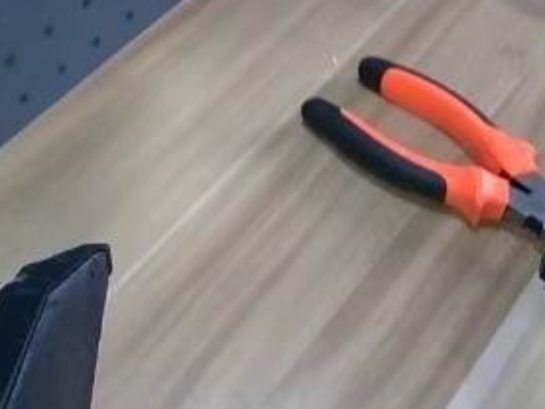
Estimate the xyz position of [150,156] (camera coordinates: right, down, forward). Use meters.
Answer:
(-0.057, -0.022, 0.361)

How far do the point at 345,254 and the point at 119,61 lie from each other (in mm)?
159

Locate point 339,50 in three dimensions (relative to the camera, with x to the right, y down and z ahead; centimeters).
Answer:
(3.4, -7.9, 40.1)

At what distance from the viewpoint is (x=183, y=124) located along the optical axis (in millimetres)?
372

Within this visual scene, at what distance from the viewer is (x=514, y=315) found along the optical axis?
308mm

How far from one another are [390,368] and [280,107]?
14.3cm

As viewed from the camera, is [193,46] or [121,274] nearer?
[121,274]

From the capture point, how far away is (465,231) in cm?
33.3

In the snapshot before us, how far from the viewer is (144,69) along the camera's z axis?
0.393 metres

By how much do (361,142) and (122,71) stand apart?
0.424ft

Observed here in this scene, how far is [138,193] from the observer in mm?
349

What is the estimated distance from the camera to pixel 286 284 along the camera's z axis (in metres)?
0.320

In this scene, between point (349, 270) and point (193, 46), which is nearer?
point (349, 270)

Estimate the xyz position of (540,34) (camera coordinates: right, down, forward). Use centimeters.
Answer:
(13.9, -8.9, 40.7)

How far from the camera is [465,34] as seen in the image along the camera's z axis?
0.407 meters

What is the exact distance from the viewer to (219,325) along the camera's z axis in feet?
1.015

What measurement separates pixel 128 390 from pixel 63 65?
164 mm

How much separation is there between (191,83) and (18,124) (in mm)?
85

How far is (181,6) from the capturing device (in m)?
0.421

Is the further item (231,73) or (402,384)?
(231,73)

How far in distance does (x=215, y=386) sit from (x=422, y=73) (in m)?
0.192
